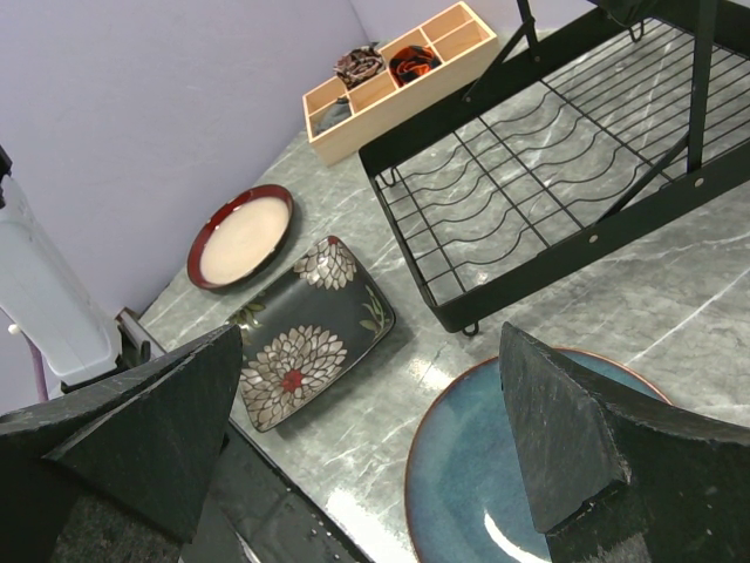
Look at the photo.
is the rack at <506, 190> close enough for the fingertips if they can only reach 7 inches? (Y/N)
N
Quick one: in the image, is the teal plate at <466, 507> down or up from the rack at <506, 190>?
down
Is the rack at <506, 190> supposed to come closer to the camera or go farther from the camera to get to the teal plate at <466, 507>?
closer
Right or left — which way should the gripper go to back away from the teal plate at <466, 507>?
left
